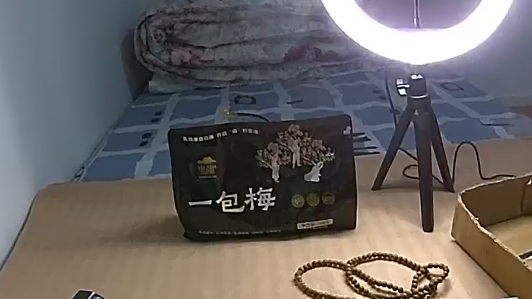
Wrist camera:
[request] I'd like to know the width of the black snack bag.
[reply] About 150 mm.
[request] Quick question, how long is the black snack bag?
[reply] About 236 mm.
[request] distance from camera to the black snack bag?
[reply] About 581 mm.
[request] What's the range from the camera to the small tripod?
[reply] About 588 mm.
